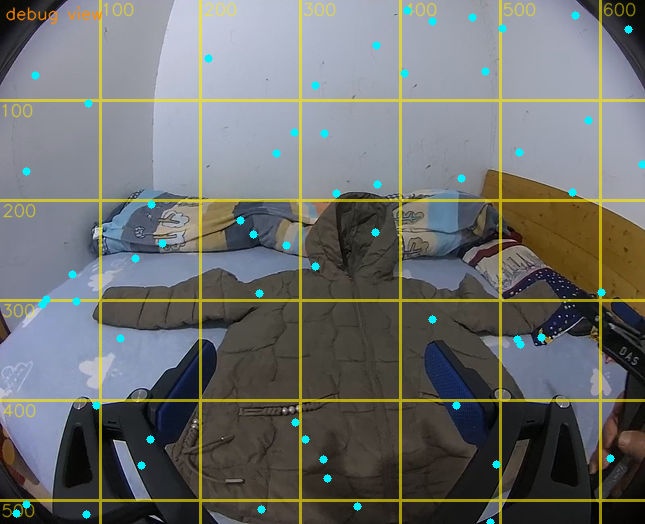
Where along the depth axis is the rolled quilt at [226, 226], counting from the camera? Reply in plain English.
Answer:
The z-distance from the camera to the rolled quilt at [226, 226] is 31.1 inches.
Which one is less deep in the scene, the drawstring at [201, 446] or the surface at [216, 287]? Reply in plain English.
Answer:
Of the drawstring at [201, 446] and the surface at [216, 287], the one in front from the camera's view is the drawstring at [201, 446].
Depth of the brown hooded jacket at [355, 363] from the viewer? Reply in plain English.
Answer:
Looking through the camera, the brown hooded jacket at [355, 363] is about 14.5 inches away.
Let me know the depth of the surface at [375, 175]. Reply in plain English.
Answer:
The camera sees the surface at [375, 175] at a depth of 46.7 inches.
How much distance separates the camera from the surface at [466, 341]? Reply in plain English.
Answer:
In camera coordinates, the surface at [466, 341] has a depth of 16.2 inches.
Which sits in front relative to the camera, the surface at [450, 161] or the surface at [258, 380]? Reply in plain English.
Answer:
Of the two, the surface at [450, 161] and the surface at [258, 380], the one nearest the camera is the surface at [258, 380].
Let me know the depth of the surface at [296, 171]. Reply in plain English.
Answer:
The surface at [296, 171] has a depth from the camera of 46.0 inches.
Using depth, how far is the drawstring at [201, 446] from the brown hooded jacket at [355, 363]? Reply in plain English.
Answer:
The Euclidean distance from the drawstring at [201, 446] to the brown hooded jacket at [355, 363] measures 10.2 inches.
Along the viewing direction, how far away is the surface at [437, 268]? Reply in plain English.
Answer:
The camera sees the surface at [437, 268] at a depth of 31.7 inches.
